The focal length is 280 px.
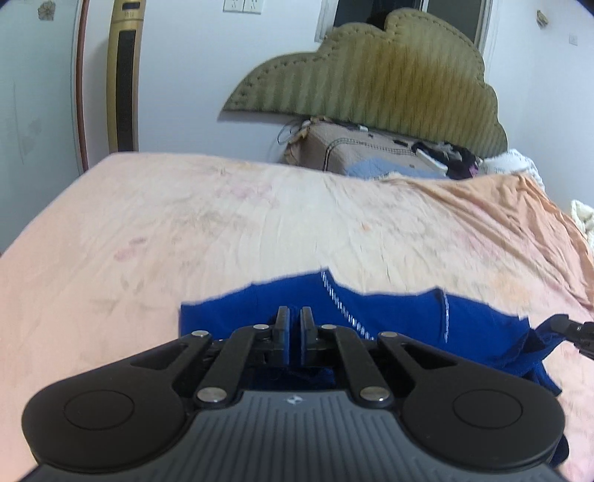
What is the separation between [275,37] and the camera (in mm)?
994

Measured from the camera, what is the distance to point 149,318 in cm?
24.8

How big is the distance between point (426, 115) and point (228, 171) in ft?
4.482

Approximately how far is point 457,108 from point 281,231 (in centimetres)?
164.5

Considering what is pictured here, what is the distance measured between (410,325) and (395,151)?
99.6cm

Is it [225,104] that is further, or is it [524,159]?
[225,104]

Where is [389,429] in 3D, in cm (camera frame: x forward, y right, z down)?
(4.6, 1.9, 3.7)

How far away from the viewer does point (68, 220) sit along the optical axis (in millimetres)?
331

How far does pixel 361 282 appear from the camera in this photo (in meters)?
0.352

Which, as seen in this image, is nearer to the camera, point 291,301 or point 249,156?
point 291,301

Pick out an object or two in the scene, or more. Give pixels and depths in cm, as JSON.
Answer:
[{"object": "royal-blue knit sweater", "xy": [408, 319], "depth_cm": 31.0}, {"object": "gold standing air conditioner", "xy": [124, 74], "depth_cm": 73.7}, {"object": "olive padded headboard", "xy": [371, 74], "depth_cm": 115.9}, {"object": "pink bedsheet", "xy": [260, 223], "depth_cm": 41.6}]

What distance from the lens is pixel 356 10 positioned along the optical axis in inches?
39.72

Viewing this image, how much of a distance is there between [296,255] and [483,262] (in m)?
0.370

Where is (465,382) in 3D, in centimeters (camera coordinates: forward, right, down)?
(5.5, 4.4, 3.5)

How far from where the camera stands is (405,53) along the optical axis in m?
1.102

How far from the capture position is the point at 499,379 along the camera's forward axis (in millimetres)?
53

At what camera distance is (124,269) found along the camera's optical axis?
288 millimetres

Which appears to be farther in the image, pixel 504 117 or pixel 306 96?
pixel 504 117
